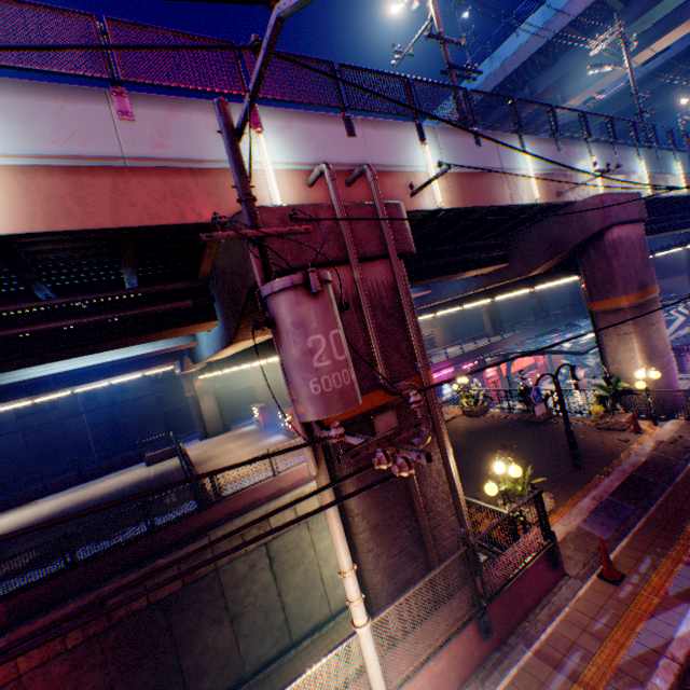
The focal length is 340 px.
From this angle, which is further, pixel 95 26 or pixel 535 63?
pixel 535 63

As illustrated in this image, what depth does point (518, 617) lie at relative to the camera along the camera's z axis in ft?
22.4

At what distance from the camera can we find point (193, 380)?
34094mm

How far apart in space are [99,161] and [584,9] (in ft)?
115

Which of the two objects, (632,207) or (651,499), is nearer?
(651,499)

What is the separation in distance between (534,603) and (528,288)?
14.7 metres

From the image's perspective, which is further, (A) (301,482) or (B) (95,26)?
(A) (301,482)

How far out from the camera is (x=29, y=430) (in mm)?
36062

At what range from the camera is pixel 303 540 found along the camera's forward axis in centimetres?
1564

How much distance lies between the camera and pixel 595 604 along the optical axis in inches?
269

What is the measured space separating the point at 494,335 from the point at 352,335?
55062 millimetres

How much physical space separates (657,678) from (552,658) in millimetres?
1431

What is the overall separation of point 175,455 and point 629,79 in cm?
4108

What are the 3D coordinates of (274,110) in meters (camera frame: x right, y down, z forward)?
(-1.61, -5.35, 7.87)

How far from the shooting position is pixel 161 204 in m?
6.54

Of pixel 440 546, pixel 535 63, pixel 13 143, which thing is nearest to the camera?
pixel 13 143

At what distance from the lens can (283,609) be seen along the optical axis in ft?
48.8

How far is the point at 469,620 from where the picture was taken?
596 cm

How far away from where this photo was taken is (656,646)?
583 cm

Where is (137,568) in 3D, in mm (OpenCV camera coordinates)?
(-7515, 8100, 12492)

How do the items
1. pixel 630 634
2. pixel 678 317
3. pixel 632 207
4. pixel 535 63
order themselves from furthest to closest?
1. pixel 678 317
2. pixel 535 63
3. pixel 632 207
4. pixel 630 634

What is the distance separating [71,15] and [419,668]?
12334 mm

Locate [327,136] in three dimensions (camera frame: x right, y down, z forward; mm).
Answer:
(-438, -5135, 8492)
